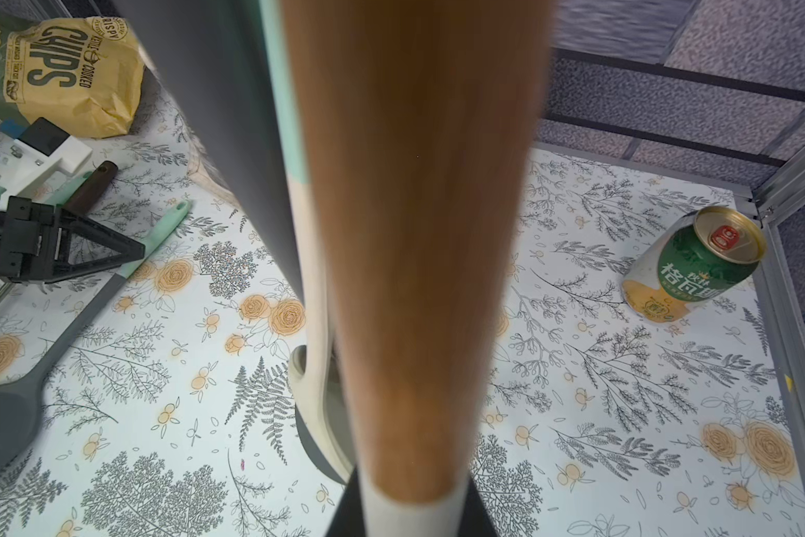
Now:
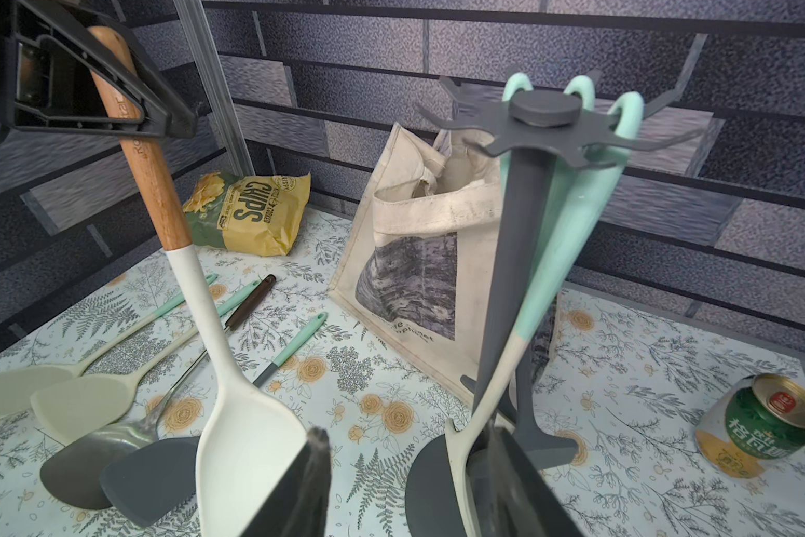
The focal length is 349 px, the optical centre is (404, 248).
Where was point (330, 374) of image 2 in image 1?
[199, 278]
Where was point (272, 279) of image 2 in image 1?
[111, 166]
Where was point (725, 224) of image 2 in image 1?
[682, 29]
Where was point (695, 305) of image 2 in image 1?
[633, 144]
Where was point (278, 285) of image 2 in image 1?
[123, 174]
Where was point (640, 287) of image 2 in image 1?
[576, 129]
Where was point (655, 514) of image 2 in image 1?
[576, 373]
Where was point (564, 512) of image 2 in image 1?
on the gripper
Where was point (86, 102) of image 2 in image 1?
moved
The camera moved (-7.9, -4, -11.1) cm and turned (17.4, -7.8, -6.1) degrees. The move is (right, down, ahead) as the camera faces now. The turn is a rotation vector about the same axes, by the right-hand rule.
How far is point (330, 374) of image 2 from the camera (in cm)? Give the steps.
Match in image 1: (199, 278)
Lens distortion: small, but non-square pixels can throw off triangulation
Depth by eye: about 51.6 cm
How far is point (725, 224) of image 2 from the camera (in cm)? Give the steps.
Match in image 1: (682, 29)
Lens distortion: small, but non-square pixels can throw off triangulation
Depth by eye: about 50.6 cm
